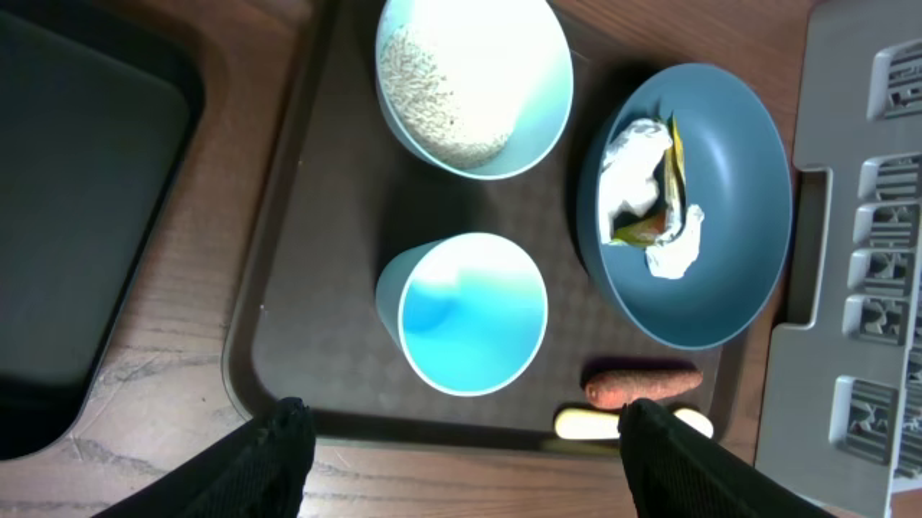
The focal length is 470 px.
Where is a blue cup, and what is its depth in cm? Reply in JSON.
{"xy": [458, 294], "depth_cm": 29.6}
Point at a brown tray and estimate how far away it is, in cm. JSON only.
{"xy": [360, 203], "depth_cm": 27.6}
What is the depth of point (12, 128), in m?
0.209
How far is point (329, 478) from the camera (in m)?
0.278
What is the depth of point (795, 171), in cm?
45.5
